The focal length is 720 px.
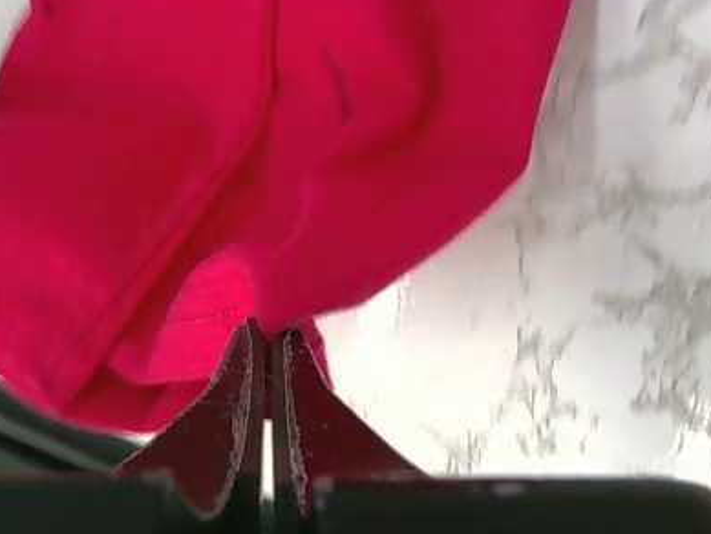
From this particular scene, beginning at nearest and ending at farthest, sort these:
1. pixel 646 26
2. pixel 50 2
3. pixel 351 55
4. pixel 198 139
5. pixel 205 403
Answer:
1. pixel 205 403
2. pixel 646 26
3. pixel 351 55
4. pixel 198 139
5. pixel 50 2

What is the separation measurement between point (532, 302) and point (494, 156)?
47 millimetres

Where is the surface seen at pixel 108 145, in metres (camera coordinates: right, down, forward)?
(-0.084, -0.041, 0.234)

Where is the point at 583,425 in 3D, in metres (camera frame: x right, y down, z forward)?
(0.070, 0.049, 0.230)

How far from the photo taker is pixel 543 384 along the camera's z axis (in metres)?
0.232

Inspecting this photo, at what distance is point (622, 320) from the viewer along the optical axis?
0.713 feet

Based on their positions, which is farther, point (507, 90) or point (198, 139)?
point (198, 139)

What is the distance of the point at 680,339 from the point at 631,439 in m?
0.035

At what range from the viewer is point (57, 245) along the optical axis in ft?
0.650

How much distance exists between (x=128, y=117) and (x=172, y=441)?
18.5cm

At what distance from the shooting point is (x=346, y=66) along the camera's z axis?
220 mm

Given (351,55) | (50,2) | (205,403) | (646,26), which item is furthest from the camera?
(50,2)

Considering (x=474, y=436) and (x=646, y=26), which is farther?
(x=474, y=436)

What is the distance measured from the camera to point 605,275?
216mm

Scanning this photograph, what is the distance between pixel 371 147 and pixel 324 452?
0.143 meters

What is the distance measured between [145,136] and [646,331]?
0.170 metres

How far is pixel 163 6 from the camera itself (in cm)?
24.5

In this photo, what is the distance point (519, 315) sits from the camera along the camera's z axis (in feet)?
0.750

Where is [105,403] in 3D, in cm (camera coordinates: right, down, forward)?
(-7.4, 4.0, 20.5)

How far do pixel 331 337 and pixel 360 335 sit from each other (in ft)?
0.037

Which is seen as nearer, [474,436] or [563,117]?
[563,117]

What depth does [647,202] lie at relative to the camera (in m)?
0.206

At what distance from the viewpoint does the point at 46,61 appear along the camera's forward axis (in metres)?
0.267
